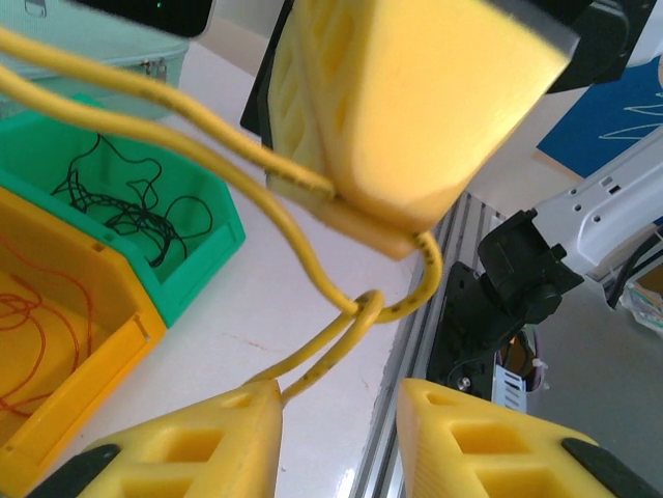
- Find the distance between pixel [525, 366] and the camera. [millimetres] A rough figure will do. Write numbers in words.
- four hundred sixty-seven millimetres
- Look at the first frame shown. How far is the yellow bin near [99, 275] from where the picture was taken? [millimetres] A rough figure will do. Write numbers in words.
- two hundred fifty-nine millimetres
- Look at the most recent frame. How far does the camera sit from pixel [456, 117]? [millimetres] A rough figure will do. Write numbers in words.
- fifty-four millimetres
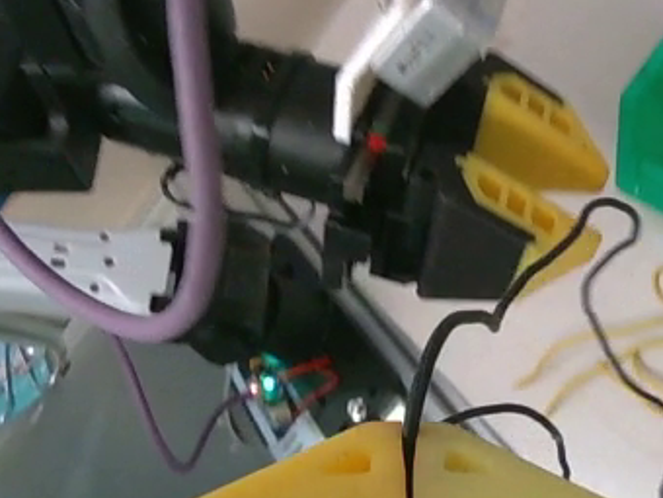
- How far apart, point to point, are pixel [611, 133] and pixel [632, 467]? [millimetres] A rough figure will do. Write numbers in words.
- two hundred ten millimetres
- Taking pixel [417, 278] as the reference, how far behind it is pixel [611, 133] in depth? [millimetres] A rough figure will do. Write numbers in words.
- one hundred ninety-two millimetres
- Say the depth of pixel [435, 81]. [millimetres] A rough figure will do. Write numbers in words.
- two hundred forty-four millimetres
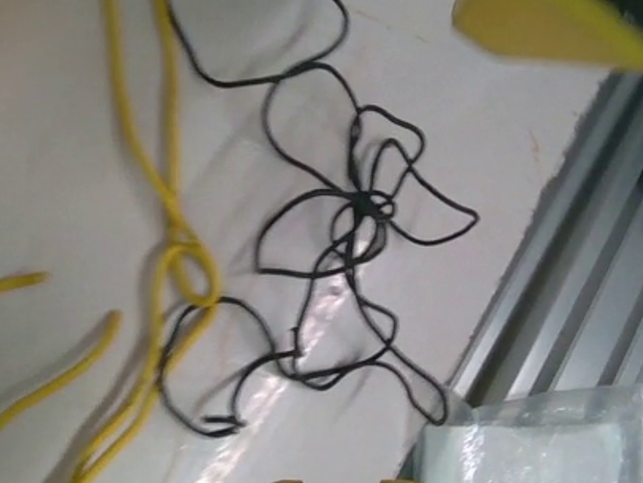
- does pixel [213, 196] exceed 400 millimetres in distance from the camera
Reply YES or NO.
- NO
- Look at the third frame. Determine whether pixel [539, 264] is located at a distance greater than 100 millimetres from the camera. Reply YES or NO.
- YES
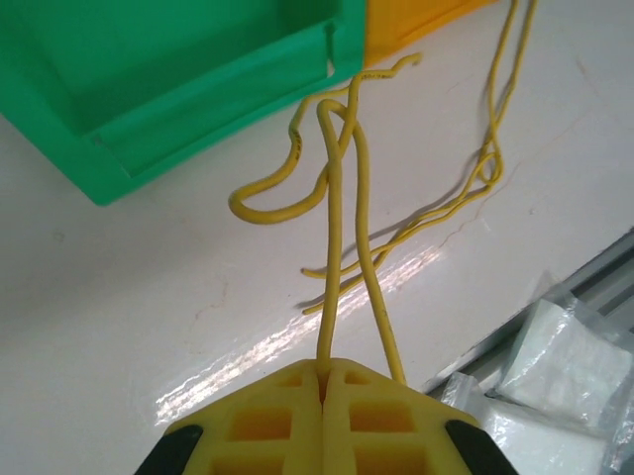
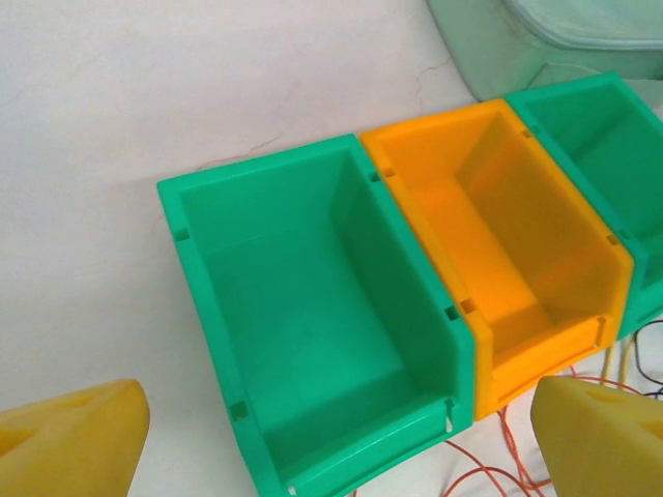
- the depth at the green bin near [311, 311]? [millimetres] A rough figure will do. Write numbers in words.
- two hundred seventy-three millimetres
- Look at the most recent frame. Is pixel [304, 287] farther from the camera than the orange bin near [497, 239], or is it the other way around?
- the orange bin near [497, 239]
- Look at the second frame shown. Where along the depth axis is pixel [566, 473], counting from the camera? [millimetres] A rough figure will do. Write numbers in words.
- four hundred forty millimetres
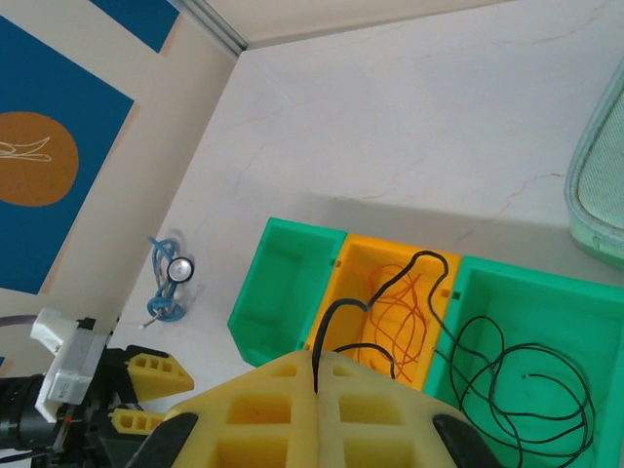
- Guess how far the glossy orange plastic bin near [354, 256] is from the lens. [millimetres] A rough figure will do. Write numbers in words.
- three hundred ninety-five millimetres
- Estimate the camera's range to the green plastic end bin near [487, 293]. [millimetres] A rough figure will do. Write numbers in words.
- three hundred forty-six millimetres
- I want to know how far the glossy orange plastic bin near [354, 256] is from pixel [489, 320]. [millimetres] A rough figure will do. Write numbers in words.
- one hundred thirty-eight millimetres
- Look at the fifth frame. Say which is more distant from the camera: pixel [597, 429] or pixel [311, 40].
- pixel [311, 40]
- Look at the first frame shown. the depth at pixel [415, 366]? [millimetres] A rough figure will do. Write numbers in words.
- four hundred one millimetres
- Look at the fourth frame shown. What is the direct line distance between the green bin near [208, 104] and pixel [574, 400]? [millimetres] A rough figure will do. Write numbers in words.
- two hundred eighty-five millimetres
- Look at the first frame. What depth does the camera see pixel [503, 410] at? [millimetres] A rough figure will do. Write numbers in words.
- seventy-three millimetres
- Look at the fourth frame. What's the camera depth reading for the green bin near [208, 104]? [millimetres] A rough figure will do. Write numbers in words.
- one hundred thirty-nine millimetres
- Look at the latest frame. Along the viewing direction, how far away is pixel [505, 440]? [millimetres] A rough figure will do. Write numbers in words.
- three hundred eighteen millimetres
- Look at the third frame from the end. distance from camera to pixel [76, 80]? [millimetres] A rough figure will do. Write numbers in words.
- one hundred fifty-eight millimetres
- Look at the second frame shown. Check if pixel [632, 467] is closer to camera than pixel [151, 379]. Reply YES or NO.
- YES
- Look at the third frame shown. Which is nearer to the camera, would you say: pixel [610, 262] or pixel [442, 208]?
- pixel [442, 208]
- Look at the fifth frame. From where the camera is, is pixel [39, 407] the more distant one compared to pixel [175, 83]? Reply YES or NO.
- NO
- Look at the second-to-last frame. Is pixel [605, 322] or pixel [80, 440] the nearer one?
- pixel [80, 440]
